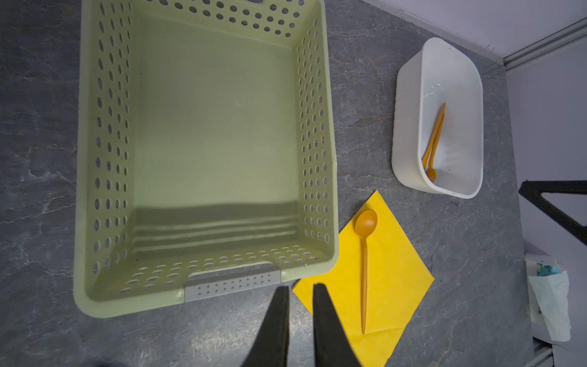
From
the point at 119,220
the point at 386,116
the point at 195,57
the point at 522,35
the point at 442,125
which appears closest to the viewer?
the point at 119,220

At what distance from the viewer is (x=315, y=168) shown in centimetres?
25.5

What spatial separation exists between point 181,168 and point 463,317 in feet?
1.859

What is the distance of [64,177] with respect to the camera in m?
0.204

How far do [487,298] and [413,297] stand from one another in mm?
234

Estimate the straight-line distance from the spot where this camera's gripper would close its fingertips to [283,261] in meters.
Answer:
0.125

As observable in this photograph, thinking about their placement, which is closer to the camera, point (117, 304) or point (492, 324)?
point (117, 304)

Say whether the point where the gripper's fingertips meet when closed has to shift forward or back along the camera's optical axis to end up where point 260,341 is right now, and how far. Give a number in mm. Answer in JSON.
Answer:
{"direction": "back", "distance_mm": 27}

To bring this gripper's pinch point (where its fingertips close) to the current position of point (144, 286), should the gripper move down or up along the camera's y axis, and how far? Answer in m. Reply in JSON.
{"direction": "down", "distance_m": 0.028}

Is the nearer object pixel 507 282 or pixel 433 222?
pixel 433 222

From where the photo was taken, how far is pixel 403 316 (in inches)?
13.78

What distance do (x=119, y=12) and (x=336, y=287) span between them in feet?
1.278

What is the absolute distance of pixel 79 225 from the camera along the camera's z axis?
0.142 m

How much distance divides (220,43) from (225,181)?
0.557 feet

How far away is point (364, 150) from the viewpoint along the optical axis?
1.153 feet

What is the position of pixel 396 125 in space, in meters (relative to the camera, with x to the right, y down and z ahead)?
(0.176, -0.091, 0.366)

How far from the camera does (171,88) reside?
24.4cm

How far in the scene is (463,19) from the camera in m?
0.471

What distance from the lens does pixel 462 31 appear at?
50.4 cm

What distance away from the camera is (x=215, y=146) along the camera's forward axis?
25.7 cm

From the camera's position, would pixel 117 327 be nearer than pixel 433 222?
Yes

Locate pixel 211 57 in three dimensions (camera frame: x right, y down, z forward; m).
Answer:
(-0.110, -0.147, 0.263)

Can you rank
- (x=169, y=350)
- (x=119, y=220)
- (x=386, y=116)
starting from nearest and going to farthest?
(x=119, y=220) → (x=169, y=350) → (x=386, y=116)

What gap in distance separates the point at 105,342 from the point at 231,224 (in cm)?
15.6

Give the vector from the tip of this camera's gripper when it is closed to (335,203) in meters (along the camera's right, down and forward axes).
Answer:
(0.042, -0.028, 0.128)

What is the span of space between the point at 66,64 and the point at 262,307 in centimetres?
33.1

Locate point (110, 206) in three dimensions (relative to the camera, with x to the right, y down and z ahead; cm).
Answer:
(-15.8, 2.1, 17.4)
